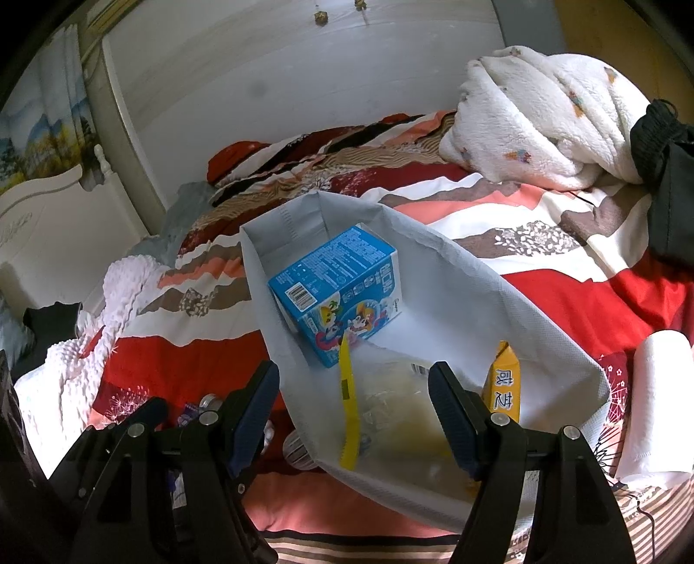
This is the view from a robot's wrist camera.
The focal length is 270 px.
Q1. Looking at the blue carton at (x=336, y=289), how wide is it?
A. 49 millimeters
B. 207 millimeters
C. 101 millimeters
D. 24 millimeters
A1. C

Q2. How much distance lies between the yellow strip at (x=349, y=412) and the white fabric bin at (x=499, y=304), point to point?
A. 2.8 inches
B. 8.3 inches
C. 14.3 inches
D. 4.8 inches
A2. D

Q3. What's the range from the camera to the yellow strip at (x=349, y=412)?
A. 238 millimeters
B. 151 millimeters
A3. B

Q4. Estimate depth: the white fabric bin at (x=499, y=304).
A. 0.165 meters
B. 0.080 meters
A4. A

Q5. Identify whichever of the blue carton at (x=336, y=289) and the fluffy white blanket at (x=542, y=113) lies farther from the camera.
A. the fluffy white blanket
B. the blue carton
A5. A

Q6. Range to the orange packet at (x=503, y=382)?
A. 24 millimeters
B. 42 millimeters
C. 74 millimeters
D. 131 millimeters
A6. D

